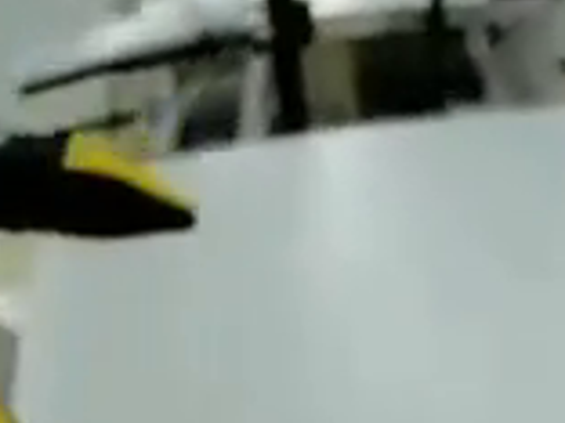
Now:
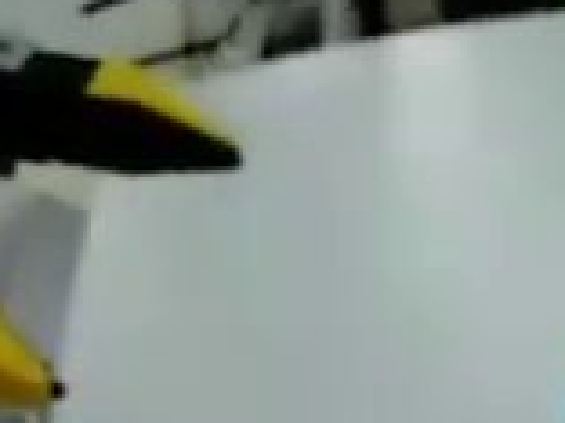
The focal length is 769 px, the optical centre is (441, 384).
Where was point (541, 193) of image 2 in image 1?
[445, 296]
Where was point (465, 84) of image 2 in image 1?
[381, 182]
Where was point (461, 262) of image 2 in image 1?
[371, 361]
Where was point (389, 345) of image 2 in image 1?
out of view
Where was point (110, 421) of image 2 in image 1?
out of view
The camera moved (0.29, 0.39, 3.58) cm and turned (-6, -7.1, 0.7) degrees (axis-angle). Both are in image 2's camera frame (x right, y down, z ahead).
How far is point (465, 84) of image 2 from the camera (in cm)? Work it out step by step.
Same point in image 1: (381, 182)
Lens distortion: too large to triangulate
Depth by eye ≈ 54.4 cm
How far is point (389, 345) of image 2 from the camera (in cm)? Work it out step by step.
Same point in image 1: out of view, so can't triangulate
Depth by eye ≈ 29.3 cm
